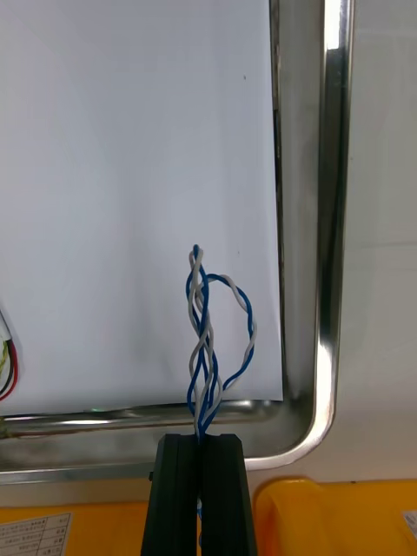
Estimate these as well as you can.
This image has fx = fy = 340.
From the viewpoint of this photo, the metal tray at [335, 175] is 0.14 m away.
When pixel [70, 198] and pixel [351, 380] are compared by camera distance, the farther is pixel [351, 380].
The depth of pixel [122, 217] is 0.17 m.
